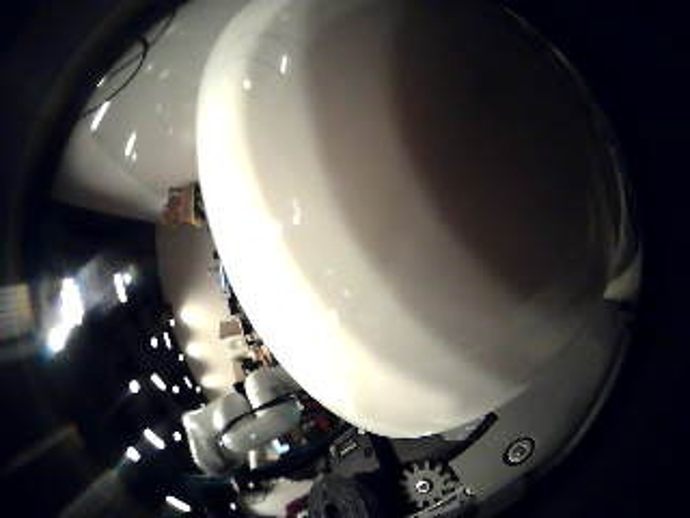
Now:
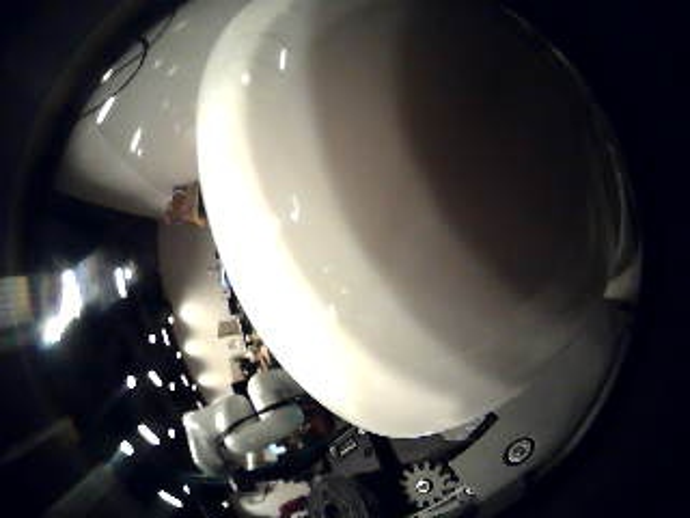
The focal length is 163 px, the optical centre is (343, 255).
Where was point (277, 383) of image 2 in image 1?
[274, 380]
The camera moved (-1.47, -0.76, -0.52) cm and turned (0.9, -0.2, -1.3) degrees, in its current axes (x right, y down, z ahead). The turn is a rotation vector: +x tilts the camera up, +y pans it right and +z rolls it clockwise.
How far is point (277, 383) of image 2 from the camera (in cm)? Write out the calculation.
Match in image 1: (274, 380)
Lens distortion: too large to triangulate
Depth ≈ 31.0 cm
